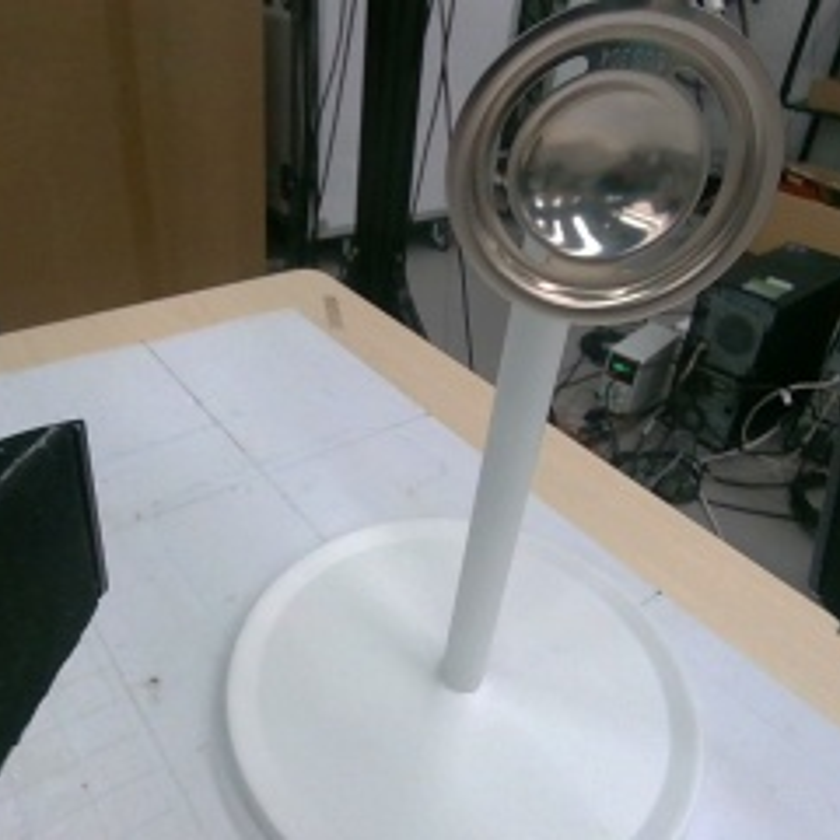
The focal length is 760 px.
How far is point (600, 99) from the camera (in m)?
0.17
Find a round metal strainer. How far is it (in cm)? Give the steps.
Position in the image: (617, 113)
Opposite edges: (449, 161), (778, 161)
Span in the image = 778 - 449 = 329 px
Physical span: about 7.3 cm
Depth = focal length * physical span / span in the image = 760 * 7.3 / 329 = 16.9 cm
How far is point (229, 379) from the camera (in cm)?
55.4
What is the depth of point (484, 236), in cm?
18.8
